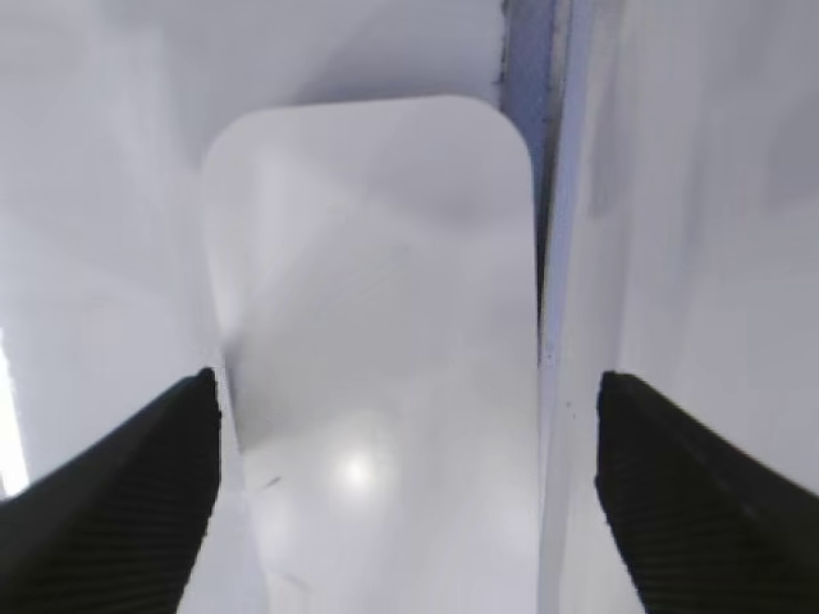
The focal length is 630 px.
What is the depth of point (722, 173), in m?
0.148
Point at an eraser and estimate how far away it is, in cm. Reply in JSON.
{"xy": [373, 321], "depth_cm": 12.3}
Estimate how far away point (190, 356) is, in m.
0.152
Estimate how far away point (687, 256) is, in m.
0.155
